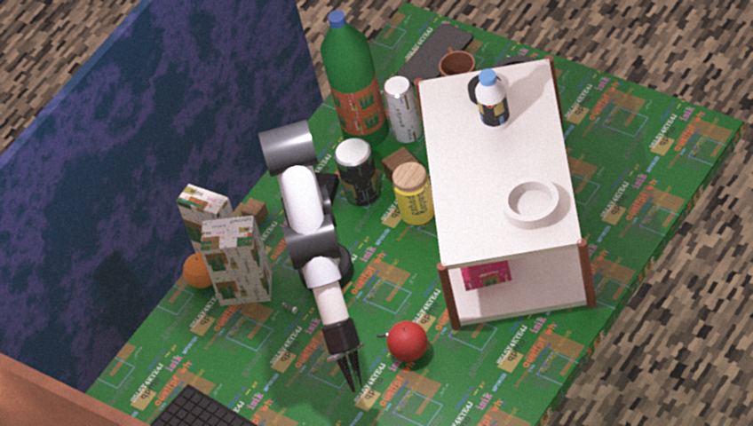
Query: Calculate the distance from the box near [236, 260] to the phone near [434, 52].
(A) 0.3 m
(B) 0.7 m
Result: B
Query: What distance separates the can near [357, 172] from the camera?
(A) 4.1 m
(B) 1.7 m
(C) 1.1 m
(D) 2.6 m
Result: A
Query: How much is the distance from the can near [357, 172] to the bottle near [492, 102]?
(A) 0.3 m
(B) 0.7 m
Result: A
